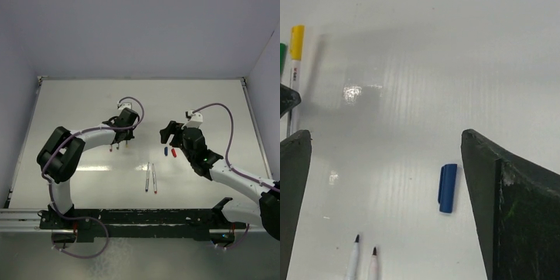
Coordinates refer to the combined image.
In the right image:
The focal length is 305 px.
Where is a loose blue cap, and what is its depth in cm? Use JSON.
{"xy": [447, 187], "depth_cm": 25.8}
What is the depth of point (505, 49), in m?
0.279
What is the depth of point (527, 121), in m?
0.255
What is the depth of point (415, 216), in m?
0.270
